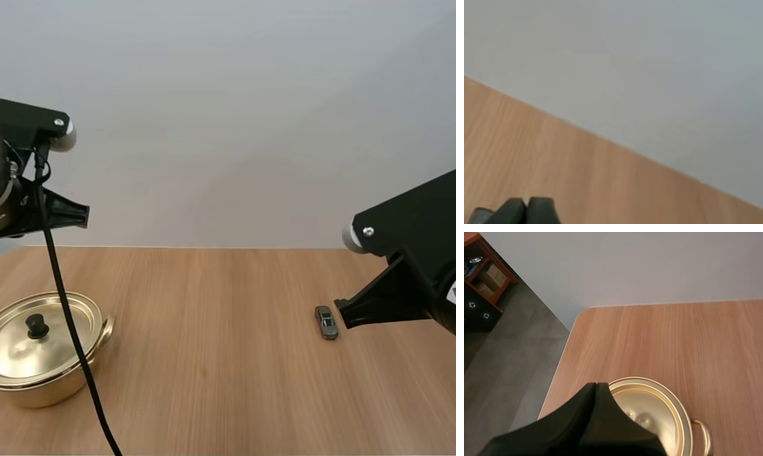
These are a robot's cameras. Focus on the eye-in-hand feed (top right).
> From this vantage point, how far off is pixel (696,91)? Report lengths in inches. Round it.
Roughly 20 inches.
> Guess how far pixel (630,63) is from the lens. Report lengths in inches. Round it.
The camera is 20 inches from pixel (630,63).
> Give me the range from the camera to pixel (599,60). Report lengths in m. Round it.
Around 0.50 metres.
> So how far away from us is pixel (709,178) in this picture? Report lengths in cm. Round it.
Depth: 61 centimetres.
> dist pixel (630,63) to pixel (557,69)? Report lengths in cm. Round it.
Approximately 9 centimetres.
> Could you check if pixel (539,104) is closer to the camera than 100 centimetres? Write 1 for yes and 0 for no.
1
